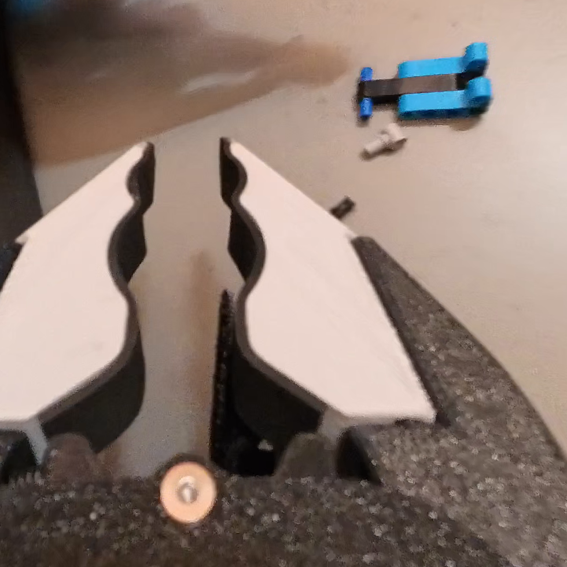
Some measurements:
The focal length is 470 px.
What's the depth of the tiny light grey connector pin at 383,142 in this frame? Answer in a sentence.
The tiny light grey connector pin at 383,142 lies at roughly 19.0 cm from the camera.
How far does the spot at 180,26 lie from the point of view of this shot? Answer in a sentence.
The depth of the spot at 180,26 is 22.5 cm.
Please compute the straight-line distance between the tiny light grey connector pin at 383,142 and the small blue-and-black flat brick assembly at 426,88. Answer in a sentence.
The tiny light grey connector pin at 383,142 and the small blue-and-black flat brick assembly at 426,88 are 2.8 cm apart.
Now find how far the spot at 344,443 is from the spot at 69,307. Answer in a sentence.
A string stretched from the spot at 69,307 to the spot at 344,443 would measure 4.7 cm.
